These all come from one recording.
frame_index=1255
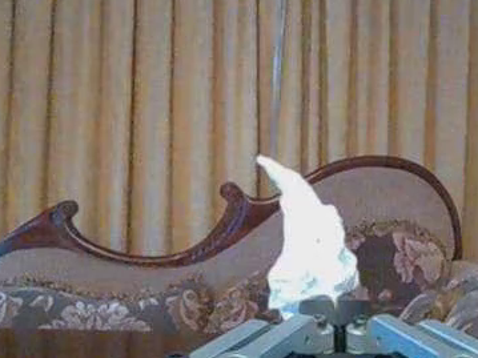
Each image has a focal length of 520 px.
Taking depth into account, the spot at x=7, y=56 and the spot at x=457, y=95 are 202 centimetres apart.
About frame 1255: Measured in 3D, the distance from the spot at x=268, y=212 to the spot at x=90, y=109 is 103 centimetres.
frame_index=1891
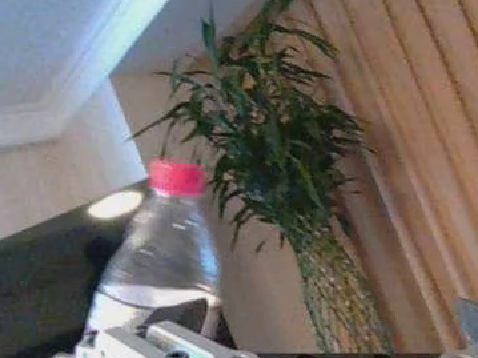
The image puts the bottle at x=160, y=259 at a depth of 34 centimetres.
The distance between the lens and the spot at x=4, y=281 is 239 centimetres.
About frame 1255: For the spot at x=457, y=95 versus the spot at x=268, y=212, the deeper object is the spot at x=457, y=95.
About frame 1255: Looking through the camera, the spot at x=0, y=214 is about 245 centimetres away.
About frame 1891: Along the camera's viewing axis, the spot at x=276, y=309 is 296 centimetres out.
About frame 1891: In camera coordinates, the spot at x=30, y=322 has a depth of 236 centimetres.
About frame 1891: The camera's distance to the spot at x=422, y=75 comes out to 233 centimetres.
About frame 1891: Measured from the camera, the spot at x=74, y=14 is 265 centimetres away.
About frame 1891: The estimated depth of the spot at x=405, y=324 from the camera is 268 centimetres.
